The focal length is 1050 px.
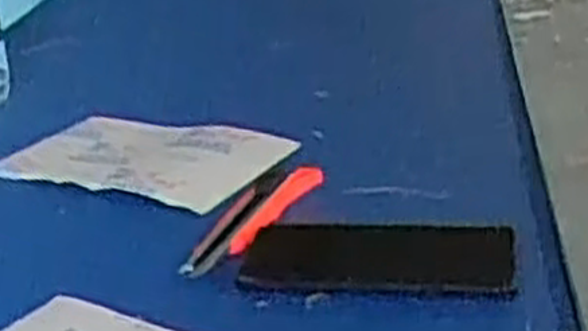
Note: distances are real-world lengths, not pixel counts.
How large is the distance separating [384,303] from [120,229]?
0.245m

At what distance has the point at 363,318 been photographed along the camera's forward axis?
23.61 inches

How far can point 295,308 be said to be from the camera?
2.048ft

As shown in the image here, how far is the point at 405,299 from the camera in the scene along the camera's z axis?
612 millimetres

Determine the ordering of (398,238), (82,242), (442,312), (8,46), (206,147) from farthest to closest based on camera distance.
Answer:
(8,46)
(206,147)
(82,242)
(398,238)
(442,312)

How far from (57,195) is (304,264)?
245 mm

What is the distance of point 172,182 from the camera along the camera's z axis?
2.664ft

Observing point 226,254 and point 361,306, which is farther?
point 226,254

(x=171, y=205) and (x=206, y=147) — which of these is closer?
(x=171, y=205)

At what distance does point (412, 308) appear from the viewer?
601mm

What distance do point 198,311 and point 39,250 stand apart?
233mm

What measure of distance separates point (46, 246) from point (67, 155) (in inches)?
4.55

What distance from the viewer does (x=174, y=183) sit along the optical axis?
809 mm

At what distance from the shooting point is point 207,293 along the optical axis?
63.2 centimetres

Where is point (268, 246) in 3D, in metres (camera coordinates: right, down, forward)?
(-0.017, 0.054, 0.699)

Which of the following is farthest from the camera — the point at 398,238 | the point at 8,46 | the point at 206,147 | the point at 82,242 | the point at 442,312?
the point at 8,46

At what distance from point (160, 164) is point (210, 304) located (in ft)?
0.798

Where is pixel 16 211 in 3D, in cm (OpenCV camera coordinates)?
(-22.6, 3.8, 84.2)

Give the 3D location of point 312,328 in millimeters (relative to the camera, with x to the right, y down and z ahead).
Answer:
(10, 92, 598)

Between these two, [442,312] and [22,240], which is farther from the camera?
[22,240]

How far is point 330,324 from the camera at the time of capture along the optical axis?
600 mm

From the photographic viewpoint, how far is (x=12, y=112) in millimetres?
1123

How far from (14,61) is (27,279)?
358 mm
